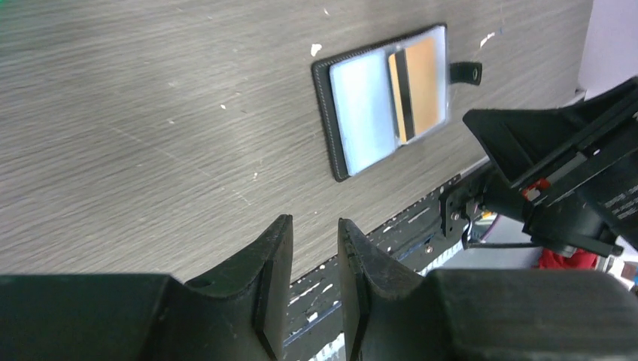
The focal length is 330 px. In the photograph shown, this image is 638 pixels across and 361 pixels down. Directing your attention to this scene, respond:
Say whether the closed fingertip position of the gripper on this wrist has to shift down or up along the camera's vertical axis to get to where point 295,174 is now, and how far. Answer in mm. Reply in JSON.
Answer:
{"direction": "up", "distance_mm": 25}

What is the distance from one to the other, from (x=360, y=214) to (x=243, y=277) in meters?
0.26

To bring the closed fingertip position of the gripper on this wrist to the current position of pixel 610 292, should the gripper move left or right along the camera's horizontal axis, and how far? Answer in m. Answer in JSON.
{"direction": "right", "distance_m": 0.033}

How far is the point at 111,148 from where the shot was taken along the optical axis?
187mm

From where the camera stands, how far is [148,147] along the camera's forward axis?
0.20 m

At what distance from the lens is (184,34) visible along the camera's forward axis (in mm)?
191

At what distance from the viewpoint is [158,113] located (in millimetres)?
196

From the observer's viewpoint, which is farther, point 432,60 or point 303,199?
point 432,60

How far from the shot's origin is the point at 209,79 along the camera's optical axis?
0.678 ft

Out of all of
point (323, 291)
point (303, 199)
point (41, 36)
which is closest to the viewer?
point (41, 36)

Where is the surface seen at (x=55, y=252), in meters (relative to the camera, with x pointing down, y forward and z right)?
(0.040, 0.186, -0.153)

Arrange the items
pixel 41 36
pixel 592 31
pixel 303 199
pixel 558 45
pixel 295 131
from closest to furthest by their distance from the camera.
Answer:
1. pixel 41 36
2. pixel 295 131
3. pixel 303 199
4. pixel 558 45
5. pixel 592 31

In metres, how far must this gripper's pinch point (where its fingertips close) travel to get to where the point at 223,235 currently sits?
0.12

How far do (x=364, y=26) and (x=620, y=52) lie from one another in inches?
19.69

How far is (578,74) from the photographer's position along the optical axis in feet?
1.78

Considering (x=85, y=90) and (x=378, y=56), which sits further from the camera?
(x=378, y=56)

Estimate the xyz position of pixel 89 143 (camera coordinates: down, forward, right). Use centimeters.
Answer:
(-2.2, 18.0, -12.8)

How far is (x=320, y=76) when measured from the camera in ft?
0.82

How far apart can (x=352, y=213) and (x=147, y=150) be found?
0.19m

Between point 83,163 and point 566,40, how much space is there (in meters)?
0.61

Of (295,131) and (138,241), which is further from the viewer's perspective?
(295,131)

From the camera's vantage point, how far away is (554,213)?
353 millimetres

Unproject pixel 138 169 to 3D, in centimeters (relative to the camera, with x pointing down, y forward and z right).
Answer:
(-0.8, 19.9, -11.1)

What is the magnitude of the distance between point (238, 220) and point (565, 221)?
341 mm

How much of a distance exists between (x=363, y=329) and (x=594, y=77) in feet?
2.26

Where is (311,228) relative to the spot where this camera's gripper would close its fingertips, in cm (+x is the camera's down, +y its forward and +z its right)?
(2.4, 14.7, -0.5)

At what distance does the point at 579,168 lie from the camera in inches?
8.40
